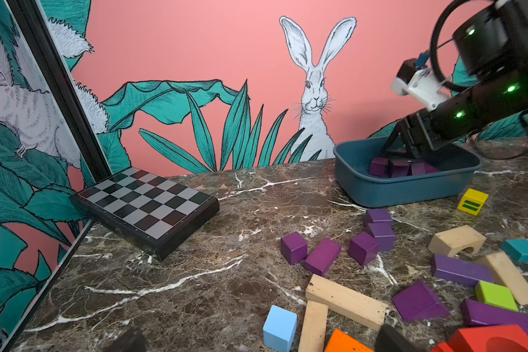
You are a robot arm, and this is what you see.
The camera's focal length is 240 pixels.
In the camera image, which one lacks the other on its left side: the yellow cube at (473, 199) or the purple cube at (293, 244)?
The purple cube
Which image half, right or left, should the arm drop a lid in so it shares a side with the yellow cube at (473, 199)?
Right
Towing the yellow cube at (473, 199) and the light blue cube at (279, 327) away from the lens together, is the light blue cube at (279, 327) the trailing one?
Yes
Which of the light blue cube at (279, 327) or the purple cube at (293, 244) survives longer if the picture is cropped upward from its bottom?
The purple cube
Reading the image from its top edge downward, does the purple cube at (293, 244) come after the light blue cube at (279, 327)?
No
